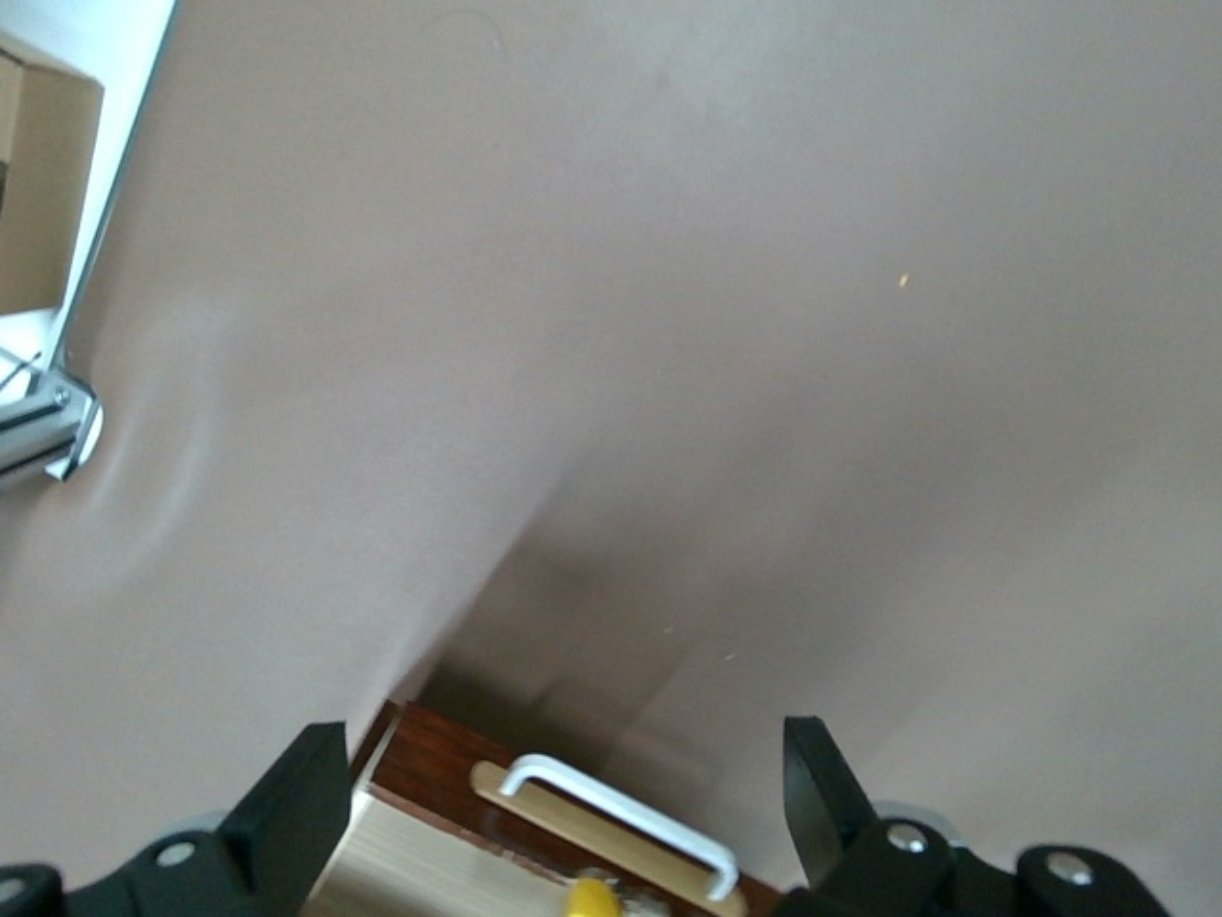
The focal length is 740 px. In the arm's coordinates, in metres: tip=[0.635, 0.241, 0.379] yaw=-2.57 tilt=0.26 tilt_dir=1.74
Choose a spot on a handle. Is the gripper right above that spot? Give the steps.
Handle: at (613, 807)
Spot straight below the gripper: (651, 357)
Gap right in the image ≈ -0.014 m
Gap up in the image ≈ -0.258 m
Image right, in the arm's axes = (cos(yaw), sin(yaw)) = (cos(-2.57), sin(-2.57)) = (-0.841, -0.541)
Image up, in the arm's axes = (-sin(yaw), cos(yaw)) = (0.541, -0.841)
Move = gap right × image right + gap up × image up = -0.014 × (-0.841, -0.541) + (-0.258) × (0.541, -0.841) = (-0.128, 0.225) m
New position = tip + move = (0.635, 0.241) + (-0.128, 0.225) = (0.507, 0.466) m
Length of the move = √((-0.128)² + 0.225²) = 0.259 m
Lined up (within 0.02 m)? 0.259 ≥ 0.02, so no
